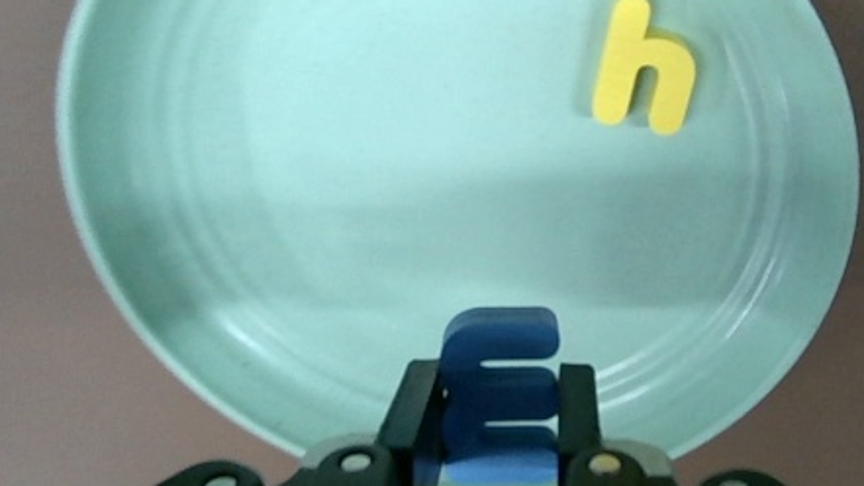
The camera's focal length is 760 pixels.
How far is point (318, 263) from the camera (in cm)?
22.8
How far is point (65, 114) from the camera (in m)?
0.18
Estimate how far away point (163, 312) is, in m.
0.22
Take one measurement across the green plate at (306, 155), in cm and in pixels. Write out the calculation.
Real size ~ 19.1 cm
Opposite edges: (57, 122), (854, 126)
Apparent size = sqrt((854 - 57)**2 + (126 - 122)**2) = 797 px
